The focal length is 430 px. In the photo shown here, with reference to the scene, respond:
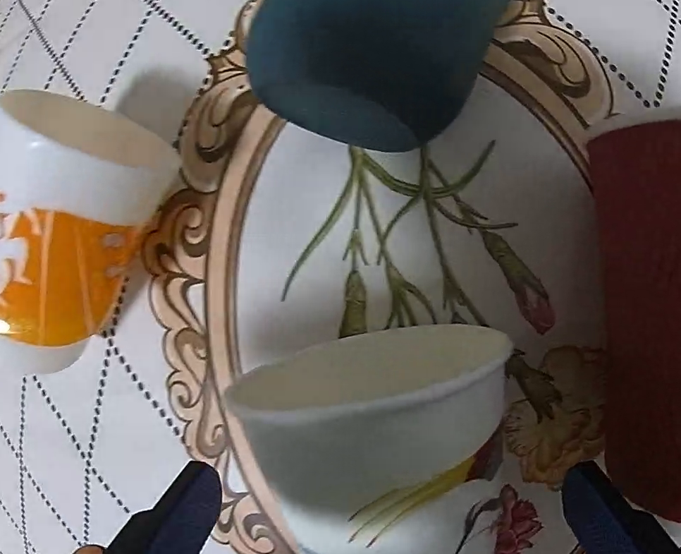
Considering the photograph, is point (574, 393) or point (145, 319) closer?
point (574, 393)

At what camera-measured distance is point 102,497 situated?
0.19m

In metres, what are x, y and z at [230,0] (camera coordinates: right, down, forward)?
(-0.058, -0.139, 0.180)

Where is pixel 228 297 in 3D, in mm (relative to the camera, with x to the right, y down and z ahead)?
(-46, 8, 174)

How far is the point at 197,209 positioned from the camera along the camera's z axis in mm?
177

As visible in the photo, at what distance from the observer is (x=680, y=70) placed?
0.446 feet

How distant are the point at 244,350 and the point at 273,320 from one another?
17mm

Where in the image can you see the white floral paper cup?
(386,487)

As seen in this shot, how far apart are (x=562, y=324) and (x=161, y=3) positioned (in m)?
0.25

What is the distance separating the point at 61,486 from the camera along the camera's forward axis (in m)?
0.20

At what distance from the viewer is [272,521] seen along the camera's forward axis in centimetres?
17.0

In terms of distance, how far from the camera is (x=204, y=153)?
0.18 meters

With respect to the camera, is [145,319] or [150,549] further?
[145,319]

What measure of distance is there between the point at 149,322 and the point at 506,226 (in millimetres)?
156

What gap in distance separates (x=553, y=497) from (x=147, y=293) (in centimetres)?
19.6

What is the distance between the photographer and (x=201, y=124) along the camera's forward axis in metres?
0.18

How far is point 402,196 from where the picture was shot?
160mm

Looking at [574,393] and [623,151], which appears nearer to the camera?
[623,151]

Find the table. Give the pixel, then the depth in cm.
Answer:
[56, 495], 19.7 cm
